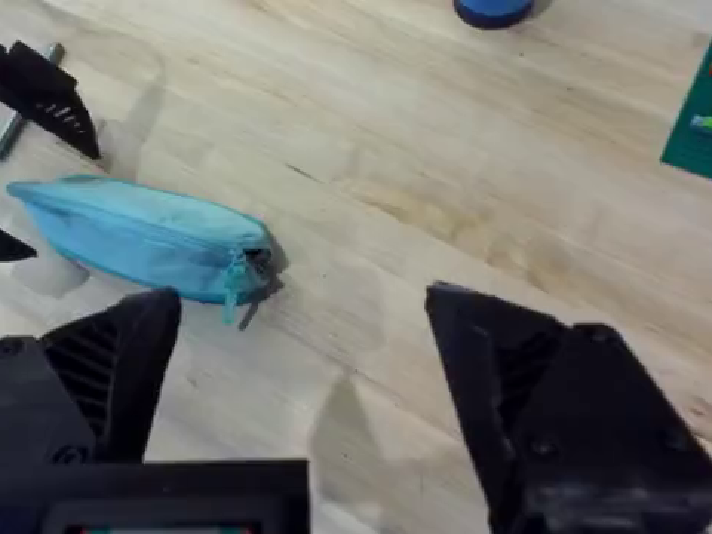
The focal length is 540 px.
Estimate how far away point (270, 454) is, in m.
0.437
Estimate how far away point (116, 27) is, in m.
0.593
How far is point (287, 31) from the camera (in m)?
0.551
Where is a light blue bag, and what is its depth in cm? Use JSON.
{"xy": [163, 238], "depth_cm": 41.1}
